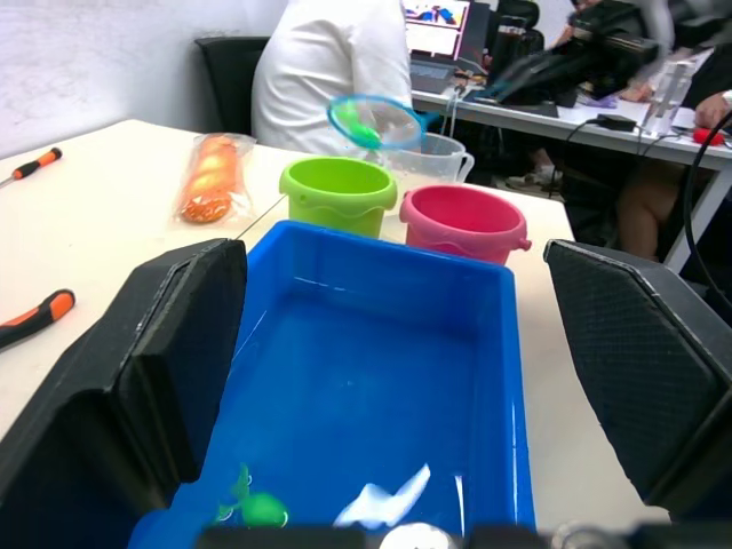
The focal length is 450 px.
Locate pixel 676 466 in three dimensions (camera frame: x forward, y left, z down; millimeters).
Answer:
(63, -45, 28)

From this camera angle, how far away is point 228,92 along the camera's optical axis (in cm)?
97.2

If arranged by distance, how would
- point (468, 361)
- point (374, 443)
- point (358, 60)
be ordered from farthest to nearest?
point (358, 60)
point (468, 361)
point (374, 443)

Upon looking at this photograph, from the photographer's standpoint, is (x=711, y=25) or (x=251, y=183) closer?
(x=711, y=25)

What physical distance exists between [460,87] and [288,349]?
4.130ft

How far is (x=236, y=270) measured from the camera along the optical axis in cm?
9.1

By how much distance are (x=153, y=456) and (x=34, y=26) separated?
0.82 metres

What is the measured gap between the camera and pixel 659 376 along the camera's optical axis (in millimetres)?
64

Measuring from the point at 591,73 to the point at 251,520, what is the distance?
379mm

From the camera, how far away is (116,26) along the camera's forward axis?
75.6cm

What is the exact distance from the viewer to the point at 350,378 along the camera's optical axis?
0.33 metres

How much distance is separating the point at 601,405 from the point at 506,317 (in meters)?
0.22

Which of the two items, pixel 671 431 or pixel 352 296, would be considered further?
pixel 352 296

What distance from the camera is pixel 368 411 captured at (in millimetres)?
302

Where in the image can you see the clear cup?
(445, 158)

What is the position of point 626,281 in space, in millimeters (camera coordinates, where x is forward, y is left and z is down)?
(71, -42, 2)

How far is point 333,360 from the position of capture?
0.34m

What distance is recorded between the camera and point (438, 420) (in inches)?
11.85
